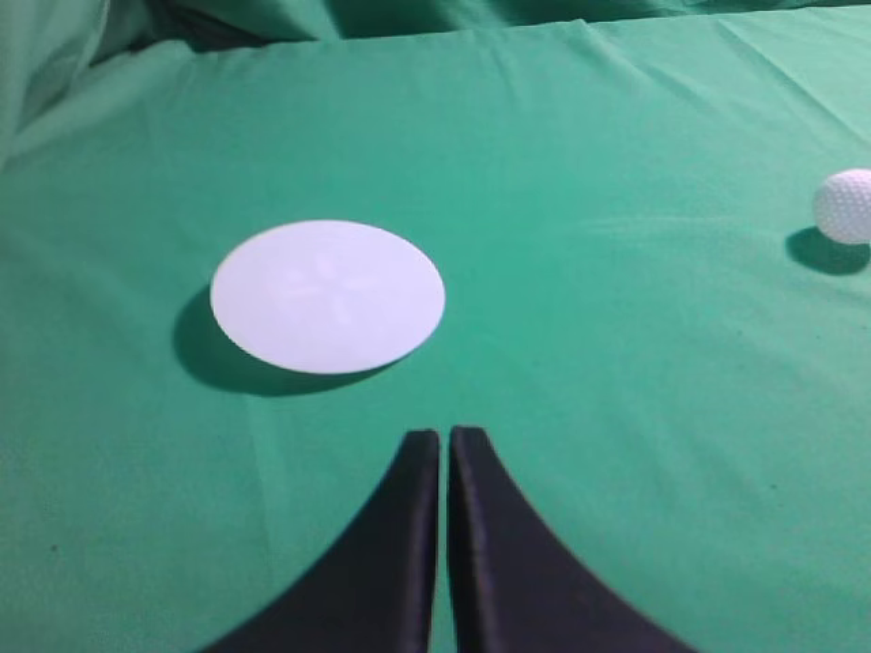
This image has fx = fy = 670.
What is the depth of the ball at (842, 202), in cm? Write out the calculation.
Actual span: about 3.6 cm
Edges: (842, 172), (842, 242)
Apparent span = 242 - 172 = 70 px
Distance from the camera = focal length * actual span / apparent span = 670 * 3.6 / 70 = 34.5 cm
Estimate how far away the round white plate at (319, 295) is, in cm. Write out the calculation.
Actual span: about 11.6 cm
Edges: (211, 297), (444, 297)
Apparent span = 444 - 211 = 233 px
Distance from the camera = focal length * actual span / apparent span = 670 * 11.6 / 233 = 33.4 cm
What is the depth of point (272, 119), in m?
0.521
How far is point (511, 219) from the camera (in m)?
0.401
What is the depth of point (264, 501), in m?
0.257
